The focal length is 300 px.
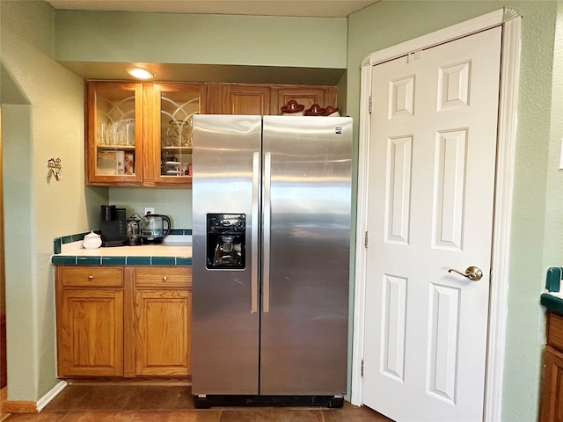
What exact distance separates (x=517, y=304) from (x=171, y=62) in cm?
233

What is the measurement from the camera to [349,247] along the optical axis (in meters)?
1.80

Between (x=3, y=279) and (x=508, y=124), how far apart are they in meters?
3.74

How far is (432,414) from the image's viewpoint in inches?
63.1

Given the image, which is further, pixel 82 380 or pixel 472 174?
pixel 82 380

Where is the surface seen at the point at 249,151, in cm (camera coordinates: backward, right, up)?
(-173, -18, 34)

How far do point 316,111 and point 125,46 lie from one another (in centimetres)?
130

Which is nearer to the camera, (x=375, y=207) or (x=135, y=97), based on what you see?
(x=375, y=207)

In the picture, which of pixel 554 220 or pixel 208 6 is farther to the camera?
pixel 208 6

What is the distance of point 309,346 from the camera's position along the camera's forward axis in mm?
1812

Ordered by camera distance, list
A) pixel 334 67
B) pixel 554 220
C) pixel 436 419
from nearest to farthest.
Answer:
pixel 554 220
pixel 436 419
pixel 334 67

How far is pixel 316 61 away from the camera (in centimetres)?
196

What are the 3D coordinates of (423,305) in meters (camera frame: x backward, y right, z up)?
(-1.62, 0.76, -0.51)

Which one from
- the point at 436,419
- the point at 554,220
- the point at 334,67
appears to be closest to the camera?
the point at 554,220

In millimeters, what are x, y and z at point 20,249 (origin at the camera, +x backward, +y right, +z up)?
(-1808, -1564, -229)

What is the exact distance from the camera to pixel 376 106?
69.4 inches

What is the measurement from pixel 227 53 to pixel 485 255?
1.87m

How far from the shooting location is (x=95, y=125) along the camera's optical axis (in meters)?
2.24

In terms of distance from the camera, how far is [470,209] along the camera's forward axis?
4.79 ft

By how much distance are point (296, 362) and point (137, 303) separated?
43.1 inches

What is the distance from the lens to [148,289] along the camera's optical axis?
199cm

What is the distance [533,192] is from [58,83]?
9.04ft

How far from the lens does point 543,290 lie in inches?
51.3
